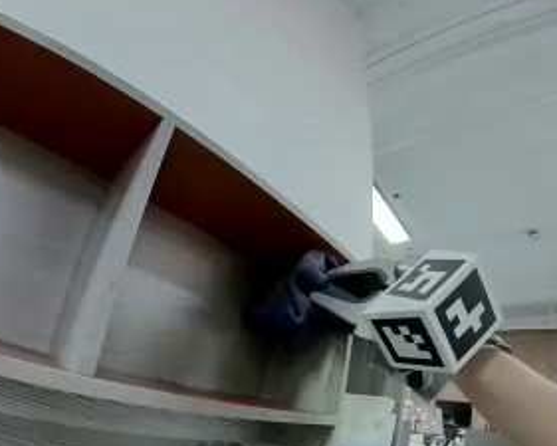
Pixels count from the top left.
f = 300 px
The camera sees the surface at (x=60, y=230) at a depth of 257 mm.
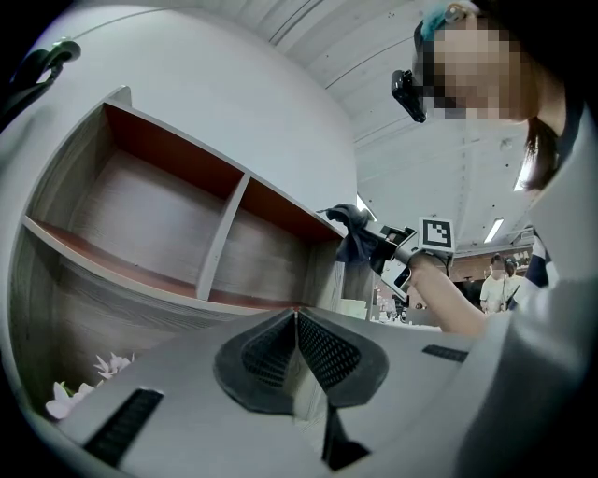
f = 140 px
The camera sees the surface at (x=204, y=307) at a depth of 151 mm.
